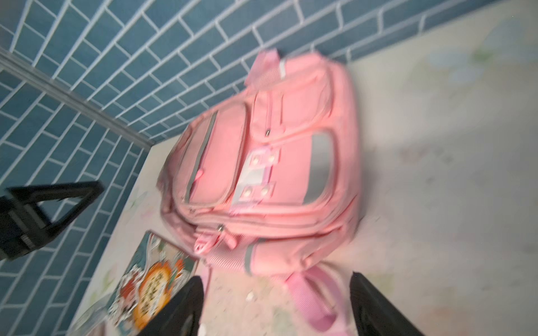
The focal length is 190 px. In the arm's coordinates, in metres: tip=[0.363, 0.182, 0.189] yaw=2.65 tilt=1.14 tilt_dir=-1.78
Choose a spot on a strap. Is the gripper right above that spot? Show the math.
Strap: at (327, 320)
Going straight down, the gripper lands at: (349, 299)
Error right in the picture ≈ -0.025 m
Error up in the picture ≈ -0.018 m
Picture right, in the arm's axes = (cos(yaw), sin(yaw)) = (cos(2.65), sin(2.65)) = (-0.882, 0.472)
Picture up, in the arm's axes = (-sin(yaw), cos(yaw)) = (-0.472, -0.882)
Move = error right × picture right + error up × picture up = -0.025 × (-0.882, 0.472) + (-0.018) × (-0.472, -0.882) = (0.031, 0.004) m
Goal = tip + move = (0.363, 0.182) + (0.031, 0.004) = (0.394, 0.186) m
Length of the move = √(0.031² + 0.004²) = 0.031 m
Lined up (within 0.02 m)? 0.031 ≥ 0.02, so no
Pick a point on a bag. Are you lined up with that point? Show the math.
Bag: at (258, 184)
Going straight down, the gripper lands at: (349, 299)
Error right in the picture ≈ -0.093 m
Error up in the picture ≈ 0.144 m
Picture right, in the arm's axes = (cos(yaw), sin(yaw)) = (cos(2.65), sin(2.65)) = (-0.882, 0.472)
Picture up, in the arm's axes = (-sin(yaw), cos(yaw)) = (-0.472, -0.882)
Move = error right × picture right + error up × picture up = -0.093 × (-0.882, 0.472) + 0.144 × (-0.472, -0.882) = (0.014, -0.171) m
Goal = tip + move = (0.363, 0.182) + (0.014, -0.171) = (0.377, 0.011) m
Length of the move = √(0.014² + (-0.171)²) = 0.172 m
Lined up (within 0.02 m)? 0.172 ≥ 0.02, so no
